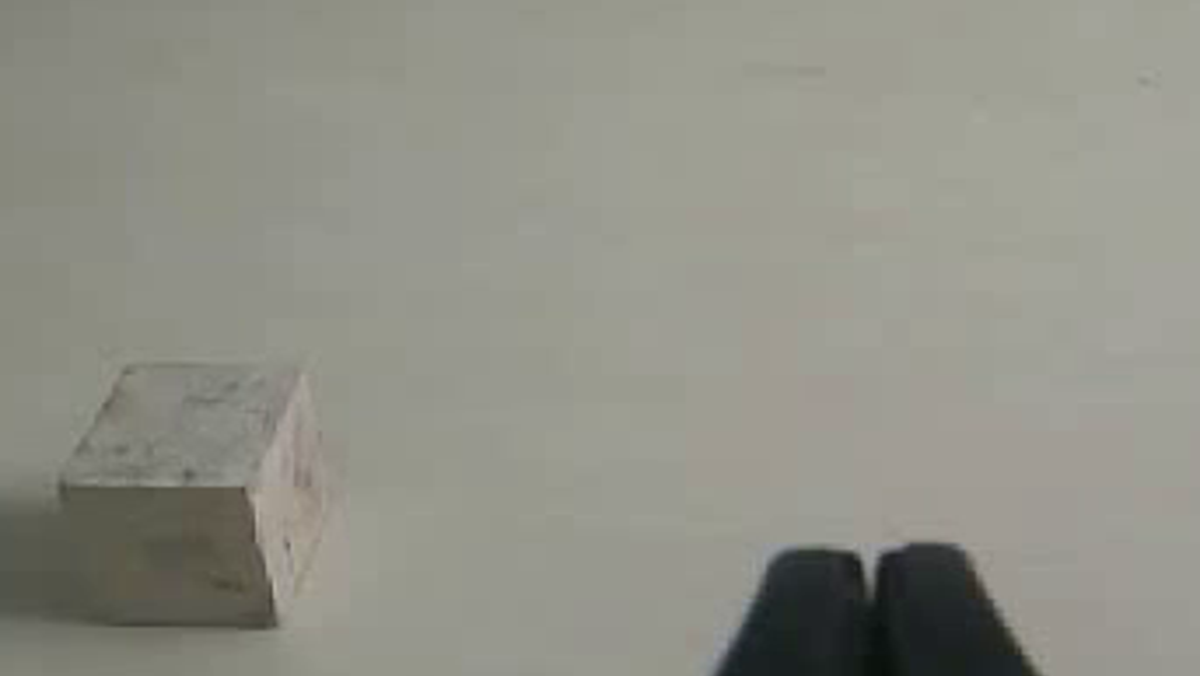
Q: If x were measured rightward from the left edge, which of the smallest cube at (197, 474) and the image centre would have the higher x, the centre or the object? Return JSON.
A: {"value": "the centre"}
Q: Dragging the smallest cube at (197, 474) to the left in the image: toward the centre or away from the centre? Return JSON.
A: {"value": "away from the centre"}
